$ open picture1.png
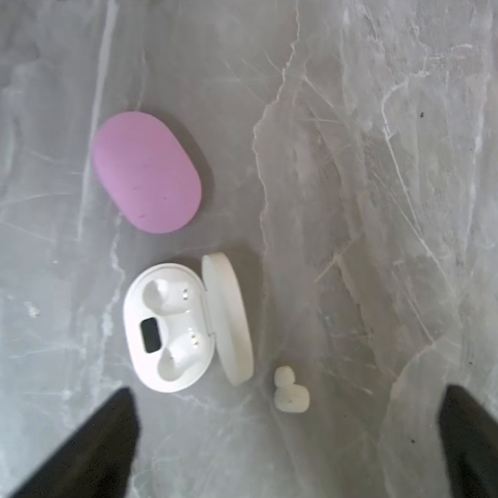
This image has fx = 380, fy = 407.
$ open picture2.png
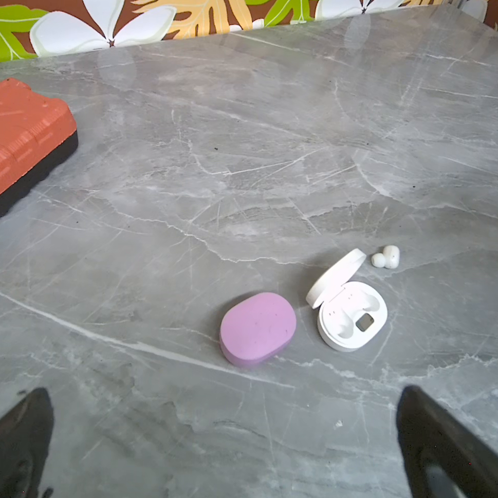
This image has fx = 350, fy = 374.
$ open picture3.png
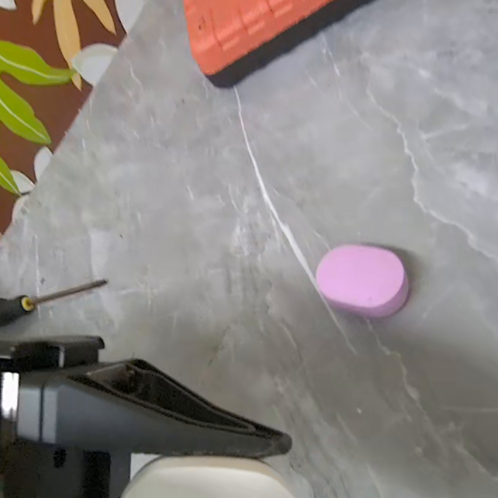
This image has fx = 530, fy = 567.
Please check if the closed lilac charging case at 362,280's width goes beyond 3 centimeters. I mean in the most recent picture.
yes
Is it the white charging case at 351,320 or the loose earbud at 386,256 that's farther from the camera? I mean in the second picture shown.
Farther: the loose earbud
